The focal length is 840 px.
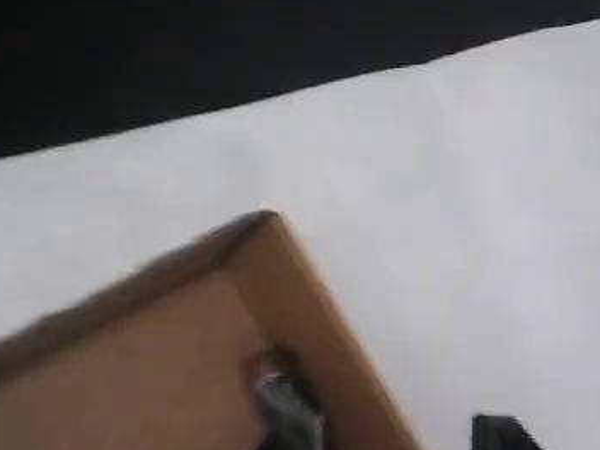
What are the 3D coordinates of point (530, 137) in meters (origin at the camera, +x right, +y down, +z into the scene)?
(0.120, -0.046, 0.429)

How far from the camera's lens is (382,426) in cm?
29.9

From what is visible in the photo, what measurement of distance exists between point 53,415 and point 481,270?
0.652 ft

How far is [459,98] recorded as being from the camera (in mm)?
424

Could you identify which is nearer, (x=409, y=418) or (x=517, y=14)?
(x=409, y=418)

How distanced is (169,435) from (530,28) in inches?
11.93

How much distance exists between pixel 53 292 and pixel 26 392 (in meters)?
0.037

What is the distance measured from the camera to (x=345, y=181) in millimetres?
385

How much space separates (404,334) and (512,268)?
71 millimetres

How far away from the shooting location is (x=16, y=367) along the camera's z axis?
0.967 ft

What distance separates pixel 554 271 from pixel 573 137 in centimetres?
7.9

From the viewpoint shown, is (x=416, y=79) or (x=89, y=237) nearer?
(x=89, y=237)

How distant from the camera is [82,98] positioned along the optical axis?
0.358 meters

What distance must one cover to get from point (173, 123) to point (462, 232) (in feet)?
0.467

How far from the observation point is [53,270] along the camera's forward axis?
0.313 m

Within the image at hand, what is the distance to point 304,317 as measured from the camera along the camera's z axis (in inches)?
12.13

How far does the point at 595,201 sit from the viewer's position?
1.403 ft

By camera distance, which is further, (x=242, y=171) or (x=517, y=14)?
(x=517, y=14)

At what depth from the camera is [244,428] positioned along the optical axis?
322 millimetres

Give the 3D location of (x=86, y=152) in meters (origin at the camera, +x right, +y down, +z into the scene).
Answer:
(-0.082, -0.028, 0.337)

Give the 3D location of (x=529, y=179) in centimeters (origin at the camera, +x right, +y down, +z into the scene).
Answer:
(11.6, -2.3, 41.9)
